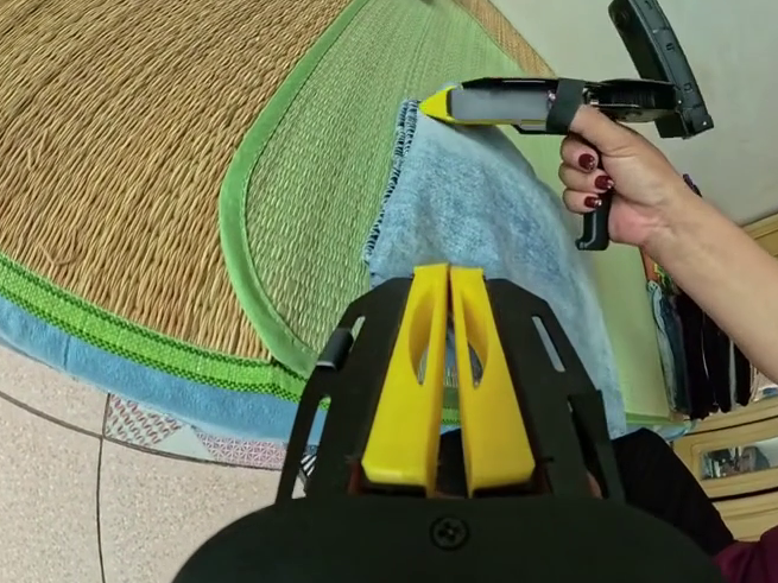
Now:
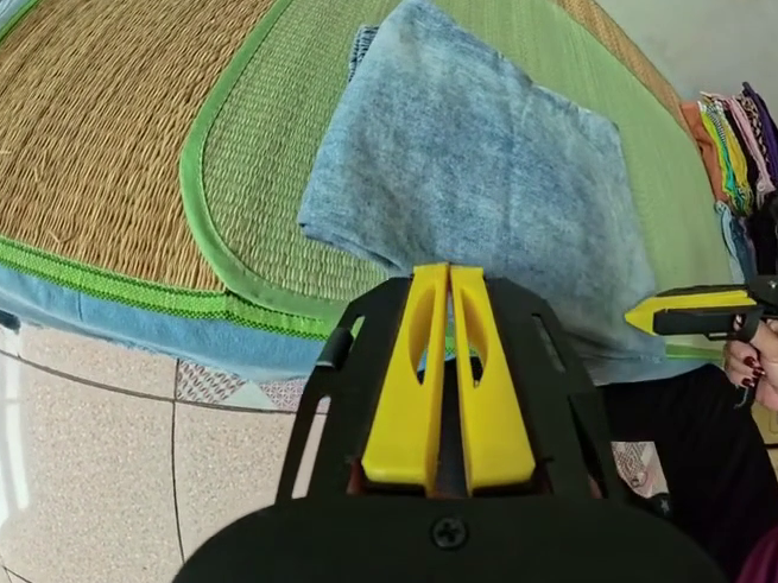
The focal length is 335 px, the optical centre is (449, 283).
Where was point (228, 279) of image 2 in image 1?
[274, 347]
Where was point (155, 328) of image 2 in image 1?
[169, 392]
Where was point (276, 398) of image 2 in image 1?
[212, 448]
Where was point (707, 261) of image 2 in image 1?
[642, 336]
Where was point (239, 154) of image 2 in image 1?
[285, 204]
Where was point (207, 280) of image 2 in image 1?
[249, 346]
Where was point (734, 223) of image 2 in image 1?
[664, 301]
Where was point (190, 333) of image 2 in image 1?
[214, 401]
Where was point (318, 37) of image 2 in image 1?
[357, 90]
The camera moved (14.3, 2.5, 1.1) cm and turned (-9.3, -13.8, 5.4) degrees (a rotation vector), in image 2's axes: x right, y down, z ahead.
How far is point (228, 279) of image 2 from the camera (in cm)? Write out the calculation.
Match in image 1: (274, 347)
Lens distortion: too large to triangulate
Depth ≈ 29.6 cm
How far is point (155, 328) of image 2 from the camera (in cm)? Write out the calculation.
Match in image 1: (169, 392)
Lens distortion: too large to triangulate
Depth ≈ 27.6 cm
